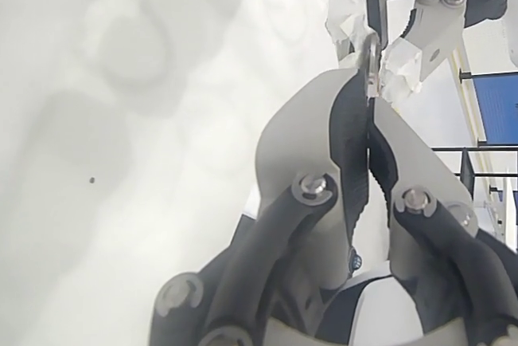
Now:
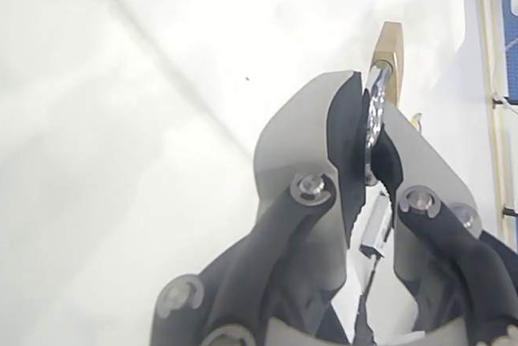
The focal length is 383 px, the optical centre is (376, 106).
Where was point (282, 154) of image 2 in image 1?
moved
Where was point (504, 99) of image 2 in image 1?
out of view
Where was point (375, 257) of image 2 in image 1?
hidden
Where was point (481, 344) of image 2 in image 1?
on the gripper
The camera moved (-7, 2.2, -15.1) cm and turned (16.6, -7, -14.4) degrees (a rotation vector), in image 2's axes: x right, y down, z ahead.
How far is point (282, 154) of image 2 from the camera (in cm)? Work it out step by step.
In image 1: it moved, so can't triangulate
Depth: about 9.6 cm
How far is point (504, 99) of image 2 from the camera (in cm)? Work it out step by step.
In image 1: out of view, so can't triangulate
Depth: about 378.5 cm
